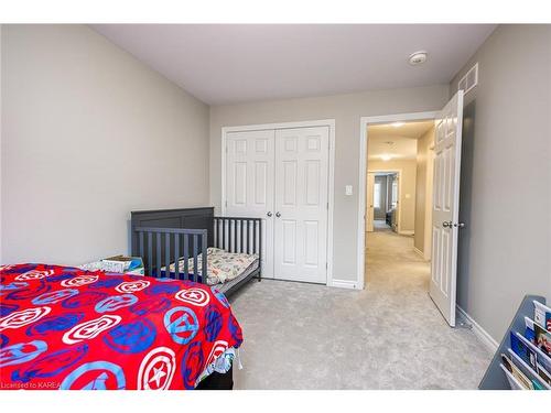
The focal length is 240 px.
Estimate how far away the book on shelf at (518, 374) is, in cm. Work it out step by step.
Opposite edges: (500, 356), (532, 389)
Physical size ~ 21.6 cm
Size in pixels = sqrt((532 - 500)**2 + (389 - 356)**2) = 46 px
Depth = focal length * physical size / size in pixels = 240 * 21.6 / 46 = 112.7 cm
